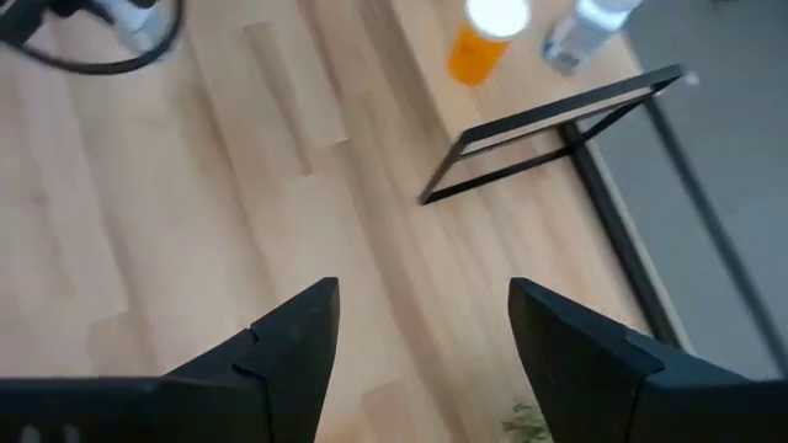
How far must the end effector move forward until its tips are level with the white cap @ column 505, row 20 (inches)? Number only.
8.2
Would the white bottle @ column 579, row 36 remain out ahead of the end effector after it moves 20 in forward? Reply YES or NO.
NO
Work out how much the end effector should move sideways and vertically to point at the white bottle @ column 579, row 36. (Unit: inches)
right by 5.3 and up by 3.3
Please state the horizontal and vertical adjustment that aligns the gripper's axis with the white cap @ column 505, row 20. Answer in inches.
right by 2.7 and up by 3.6
